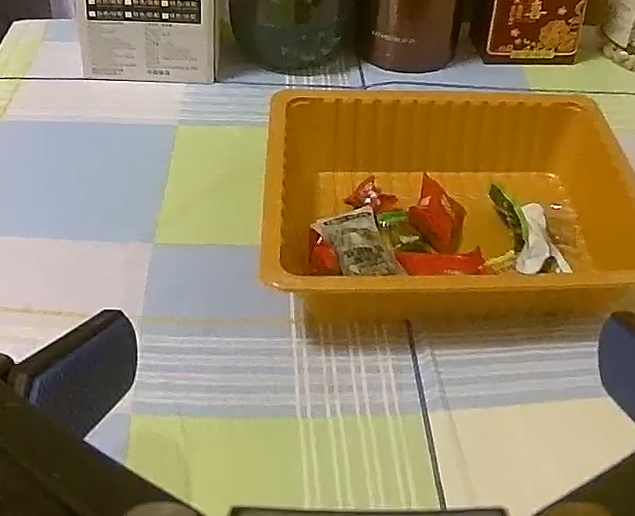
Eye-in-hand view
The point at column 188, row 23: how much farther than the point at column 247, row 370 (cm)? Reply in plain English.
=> 17.1cm behind.
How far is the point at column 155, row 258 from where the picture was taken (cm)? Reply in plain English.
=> Around 50.8cm.
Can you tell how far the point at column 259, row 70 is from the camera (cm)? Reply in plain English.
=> Maybe 68.6cm.
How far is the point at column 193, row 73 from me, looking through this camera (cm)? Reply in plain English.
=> That's 65.6cm.
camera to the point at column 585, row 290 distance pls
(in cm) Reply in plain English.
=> 44.3cm from the camera.
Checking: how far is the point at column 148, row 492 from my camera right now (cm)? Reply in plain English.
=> The camera is 7.0cm from the point at column 148, row 492.
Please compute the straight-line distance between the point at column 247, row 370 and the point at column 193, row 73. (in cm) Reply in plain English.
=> Best guess: 33.0cm.
